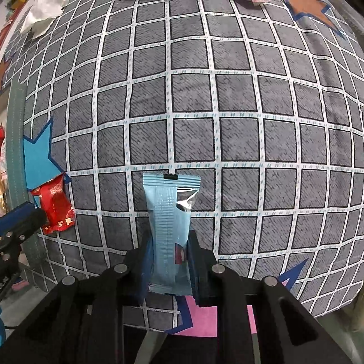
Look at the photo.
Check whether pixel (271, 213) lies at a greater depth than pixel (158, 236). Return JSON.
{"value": true}
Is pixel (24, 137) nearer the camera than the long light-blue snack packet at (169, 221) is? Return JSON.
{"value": false}
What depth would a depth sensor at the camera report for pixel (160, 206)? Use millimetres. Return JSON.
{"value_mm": 89}
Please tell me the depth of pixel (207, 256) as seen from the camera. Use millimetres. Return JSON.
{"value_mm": 81}
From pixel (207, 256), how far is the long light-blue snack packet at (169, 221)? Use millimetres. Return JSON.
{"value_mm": 28}
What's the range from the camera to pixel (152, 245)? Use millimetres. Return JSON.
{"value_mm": 93}
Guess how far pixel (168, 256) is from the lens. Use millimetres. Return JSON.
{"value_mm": 93}
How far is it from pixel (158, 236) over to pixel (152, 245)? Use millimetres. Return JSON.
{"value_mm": 8}
